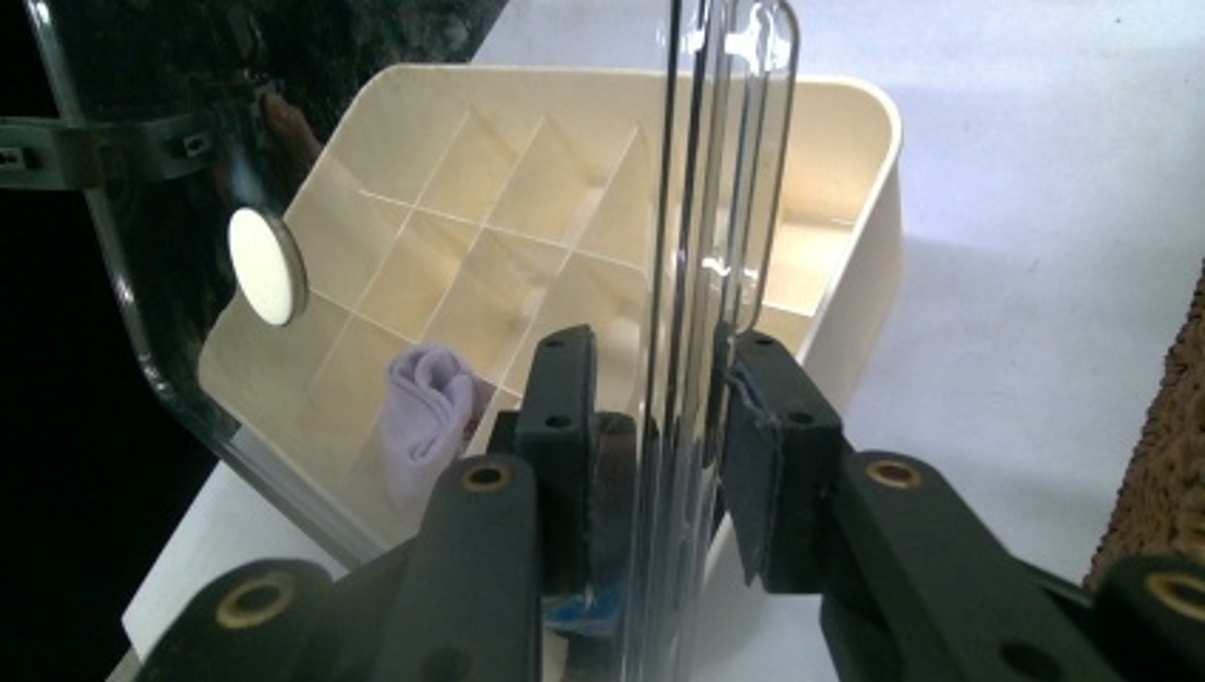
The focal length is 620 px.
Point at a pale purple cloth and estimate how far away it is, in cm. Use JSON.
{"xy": [436, 399], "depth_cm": 23.8}
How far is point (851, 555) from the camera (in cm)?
6.7
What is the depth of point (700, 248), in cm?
8.8
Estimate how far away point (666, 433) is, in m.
0.096
